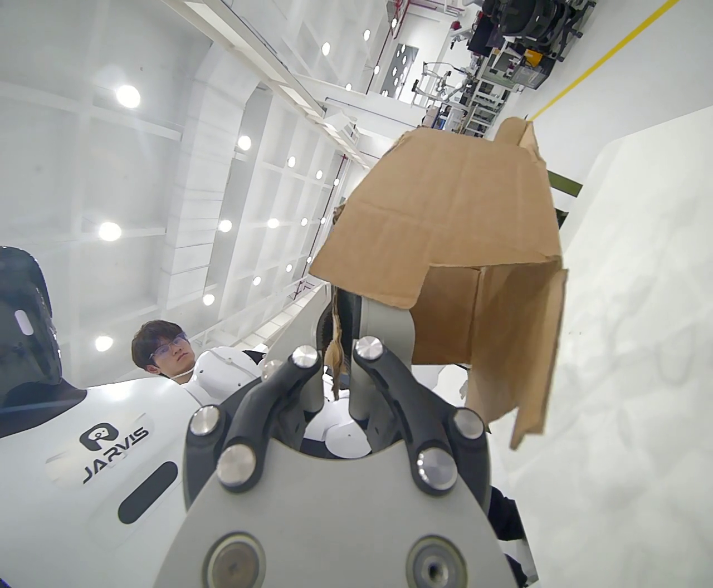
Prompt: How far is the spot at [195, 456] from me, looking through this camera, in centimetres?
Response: 6.1 cm

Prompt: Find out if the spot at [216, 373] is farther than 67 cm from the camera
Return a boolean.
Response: false

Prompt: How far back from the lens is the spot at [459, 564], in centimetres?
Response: 4.1 cm

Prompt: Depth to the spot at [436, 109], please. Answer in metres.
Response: 5.550 m

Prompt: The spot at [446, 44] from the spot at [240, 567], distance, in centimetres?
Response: 787.1 cm

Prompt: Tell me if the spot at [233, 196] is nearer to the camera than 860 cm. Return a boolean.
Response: true

